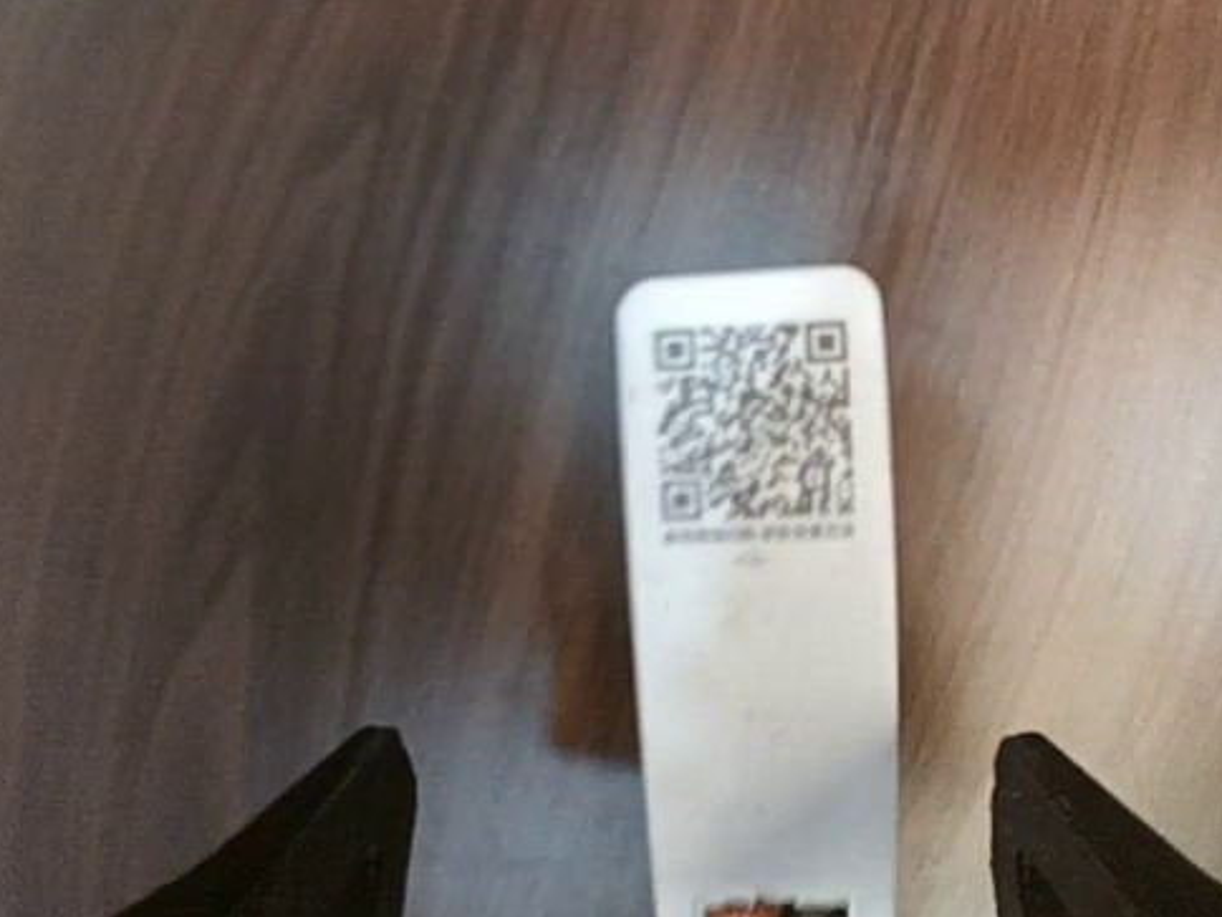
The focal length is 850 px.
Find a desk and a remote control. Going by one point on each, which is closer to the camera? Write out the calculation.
Desk: at (243, 218), depth ≈ 14.4 cm
Remote control: at (756, 549), depth ≈ 10.7 cm
Compare the depths: 10.7 < 14.4
Closer: remote control
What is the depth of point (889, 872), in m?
0.103
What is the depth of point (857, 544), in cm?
10.6
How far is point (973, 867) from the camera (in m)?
0.120
